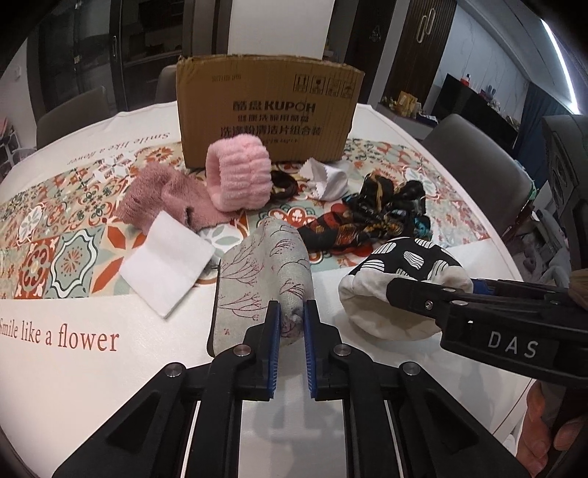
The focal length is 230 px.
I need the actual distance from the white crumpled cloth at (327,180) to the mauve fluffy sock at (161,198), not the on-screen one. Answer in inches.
7.4 inches.

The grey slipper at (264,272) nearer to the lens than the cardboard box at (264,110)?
Yes.

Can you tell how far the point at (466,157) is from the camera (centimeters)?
46.2 centimeters.

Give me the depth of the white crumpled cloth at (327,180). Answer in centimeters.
25.1 centimeters.

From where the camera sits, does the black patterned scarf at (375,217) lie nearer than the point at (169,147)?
Yes.

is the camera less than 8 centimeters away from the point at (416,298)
No.

